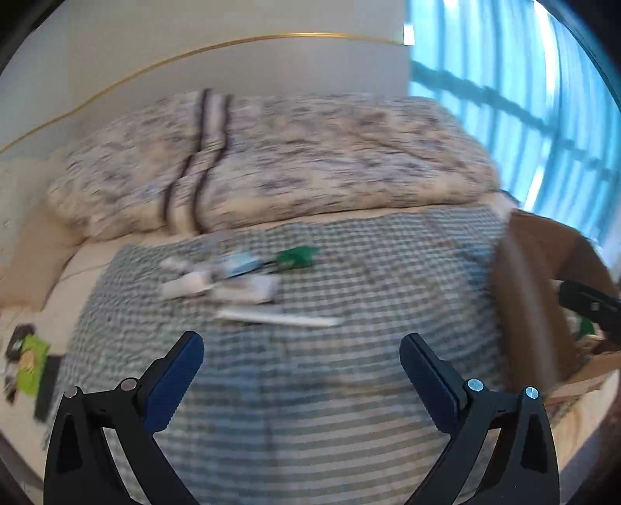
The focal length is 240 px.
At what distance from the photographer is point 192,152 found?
66.0 centimetres

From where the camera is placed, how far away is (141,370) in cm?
27.5

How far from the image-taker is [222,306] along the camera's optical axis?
1.216 feet

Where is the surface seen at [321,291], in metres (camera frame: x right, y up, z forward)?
(0.032, -0.041, 0.384)

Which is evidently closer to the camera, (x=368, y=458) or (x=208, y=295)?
(x=368, y=458)

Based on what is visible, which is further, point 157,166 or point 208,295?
point 157,166

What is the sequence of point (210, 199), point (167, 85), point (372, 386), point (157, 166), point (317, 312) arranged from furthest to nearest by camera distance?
point (167, 85), point (157, 166), point (210, 199), point (317, 312), point (372, 386)

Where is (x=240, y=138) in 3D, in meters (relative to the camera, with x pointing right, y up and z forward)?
(-0.217, 0.451, 0.743)

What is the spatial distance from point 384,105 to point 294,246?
0.640 meters

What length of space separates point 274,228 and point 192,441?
430mm

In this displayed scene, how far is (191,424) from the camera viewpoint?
0.767 feet

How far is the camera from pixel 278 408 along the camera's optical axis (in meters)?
0.250

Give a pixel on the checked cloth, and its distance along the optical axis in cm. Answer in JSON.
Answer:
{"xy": [272, 389], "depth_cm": 26.7}

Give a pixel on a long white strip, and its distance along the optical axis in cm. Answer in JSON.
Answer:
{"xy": [278, 317], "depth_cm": 34.6}

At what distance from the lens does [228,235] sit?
18.87 inches

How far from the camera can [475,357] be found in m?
0.256

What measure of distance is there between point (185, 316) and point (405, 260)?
0.401 metres

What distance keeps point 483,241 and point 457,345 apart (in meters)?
0.295

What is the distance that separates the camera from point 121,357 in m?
0.294
